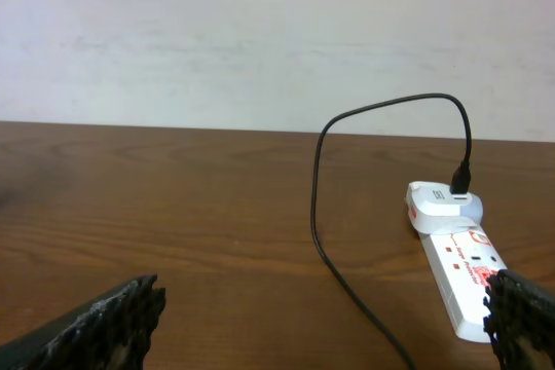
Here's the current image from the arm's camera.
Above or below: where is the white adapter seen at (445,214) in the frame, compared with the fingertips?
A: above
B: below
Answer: A
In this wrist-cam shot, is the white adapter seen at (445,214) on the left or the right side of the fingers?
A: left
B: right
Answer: B
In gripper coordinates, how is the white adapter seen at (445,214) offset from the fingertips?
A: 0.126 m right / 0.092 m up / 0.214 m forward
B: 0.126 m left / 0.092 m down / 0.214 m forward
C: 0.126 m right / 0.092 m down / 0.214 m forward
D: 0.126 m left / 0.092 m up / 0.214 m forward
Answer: C
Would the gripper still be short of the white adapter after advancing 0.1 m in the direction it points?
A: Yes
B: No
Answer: A
